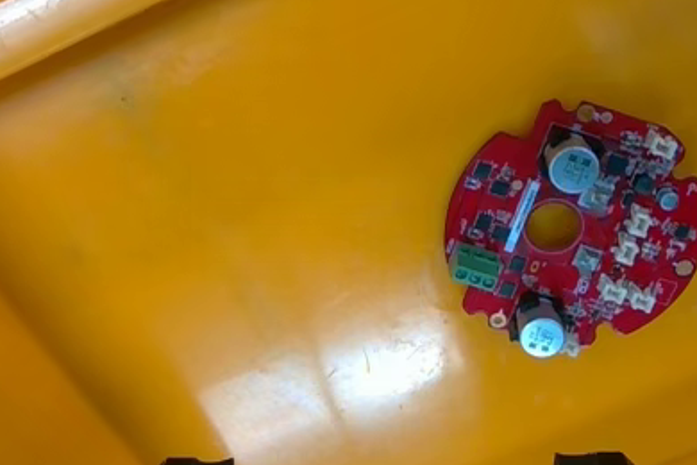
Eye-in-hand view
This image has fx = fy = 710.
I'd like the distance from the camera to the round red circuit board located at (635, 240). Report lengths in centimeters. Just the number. 24.1
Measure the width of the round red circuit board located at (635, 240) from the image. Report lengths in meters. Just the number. 0.090
